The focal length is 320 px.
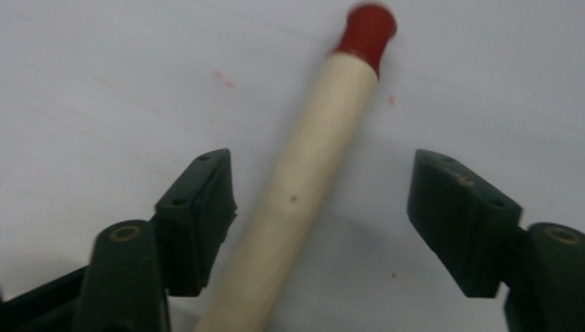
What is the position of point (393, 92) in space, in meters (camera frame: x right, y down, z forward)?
(0.046, -0.033, 0.141)

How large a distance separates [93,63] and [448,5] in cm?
16.9

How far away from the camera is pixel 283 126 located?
13.3 cm

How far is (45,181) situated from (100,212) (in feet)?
0.082

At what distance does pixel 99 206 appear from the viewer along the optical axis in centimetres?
12.1

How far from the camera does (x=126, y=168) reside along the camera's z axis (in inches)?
4.91

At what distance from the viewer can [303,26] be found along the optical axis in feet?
0.479

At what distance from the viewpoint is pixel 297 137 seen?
0.403ft

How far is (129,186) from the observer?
4.85 inches

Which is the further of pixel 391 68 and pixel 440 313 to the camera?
pixel 391 68

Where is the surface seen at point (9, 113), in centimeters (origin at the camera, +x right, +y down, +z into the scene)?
(-11.4, -2.1, 12.7)

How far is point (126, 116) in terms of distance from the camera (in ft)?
0.426

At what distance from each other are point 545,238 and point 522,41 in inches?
5.22

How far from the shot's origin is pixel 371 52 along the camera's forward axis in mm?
128

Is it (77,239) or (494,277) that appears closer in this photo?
(494,277)

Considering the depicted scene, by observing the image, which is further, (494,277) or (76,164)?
(76,164)

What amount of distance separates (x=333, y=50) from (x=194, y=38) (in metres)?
0.063

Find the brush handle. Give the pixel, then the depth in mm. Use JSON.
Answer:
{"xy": [309, 184], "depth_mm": 117}
